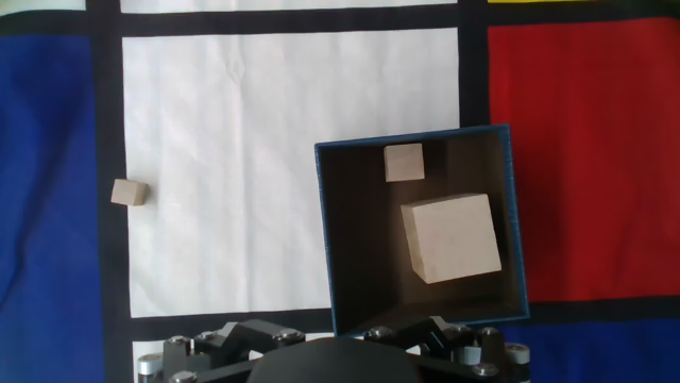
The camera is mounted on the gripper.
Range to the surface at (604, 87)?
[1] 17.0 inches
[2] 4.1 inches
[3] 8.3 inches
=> 1
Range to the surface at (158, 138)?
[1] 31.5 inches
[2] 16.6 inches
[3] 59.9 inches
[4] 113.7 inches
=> 2
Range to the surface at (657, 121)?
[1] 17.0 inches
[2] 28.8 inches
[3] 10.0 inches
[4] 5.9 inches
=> 1
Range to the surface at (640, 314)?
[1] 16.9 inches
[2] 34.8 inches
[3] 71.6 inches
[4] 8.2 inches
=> 1
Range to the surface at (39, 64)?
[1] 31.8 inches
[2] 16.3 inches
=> 2
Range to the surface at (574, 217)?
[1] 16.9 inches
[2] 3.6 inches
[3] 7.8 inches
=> 1
